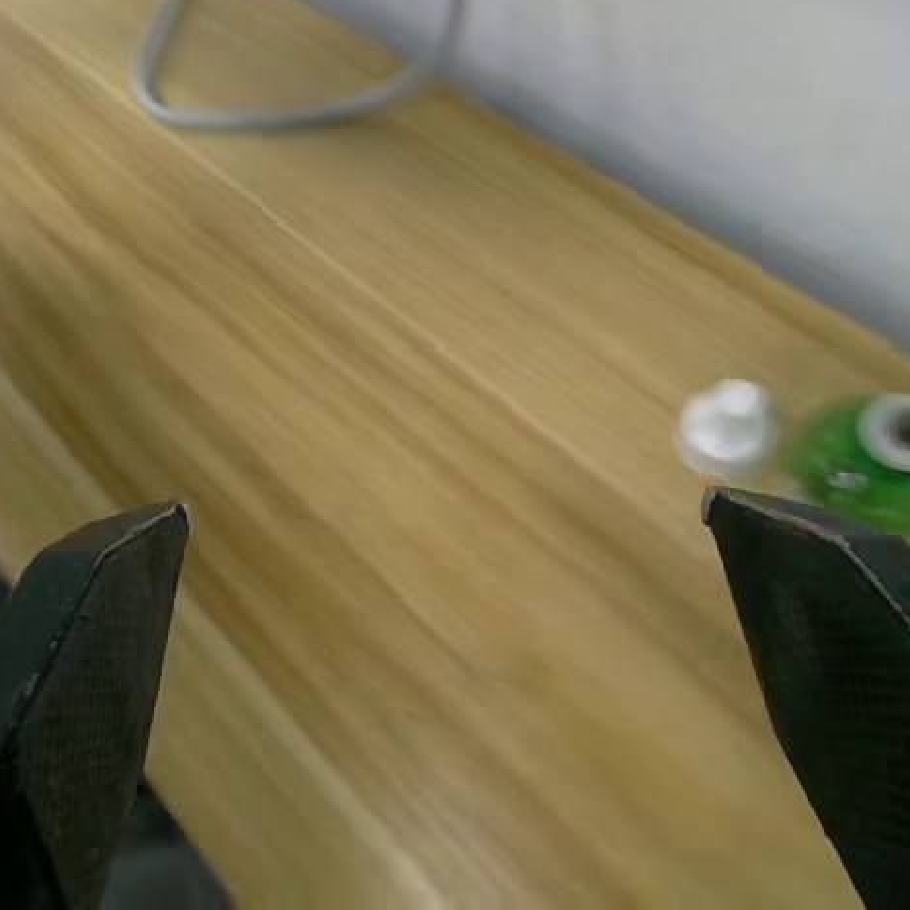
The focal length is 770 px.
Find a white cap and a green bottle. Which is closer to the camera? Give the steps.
White cap: pixel (727, 430), depth: about 25.0 cm
Green bottle: pixel (852, 465), depth: about 22.0 cm
Depths: 22.0 < 25.0
Closer to the camera: green bottle
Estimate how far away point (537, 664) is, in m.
0.252
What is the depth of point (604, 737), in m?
0.240
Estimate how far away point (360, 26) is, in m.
0.411
